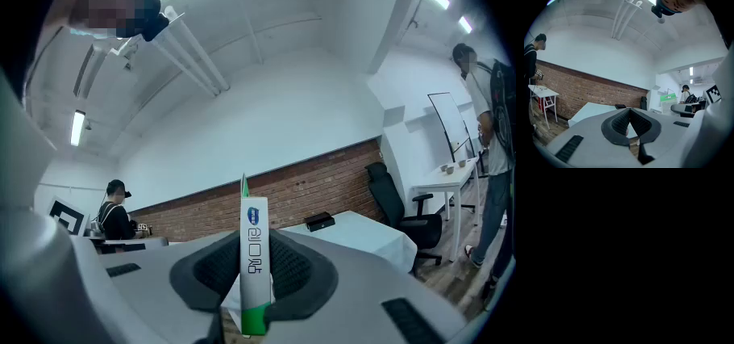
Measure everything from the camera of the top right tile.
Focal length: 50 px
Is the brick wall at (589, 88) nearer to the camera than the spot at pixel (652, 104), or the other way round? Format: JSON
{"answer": "brick wall at (589, 88)"}
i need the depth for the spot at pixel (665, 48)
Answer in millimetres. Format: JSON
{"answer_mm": 1491}
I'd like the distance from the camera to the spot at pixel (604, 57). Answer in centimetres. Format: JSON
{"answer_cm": 108.7}
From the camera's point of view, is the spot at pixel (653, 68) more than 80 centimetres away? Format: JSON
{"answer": true}
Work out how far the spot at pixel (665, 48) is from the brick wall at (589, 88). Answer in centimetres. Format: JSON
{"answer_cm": 292.4}
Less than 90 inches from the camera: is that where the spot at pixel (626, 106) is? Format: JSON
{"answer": true}
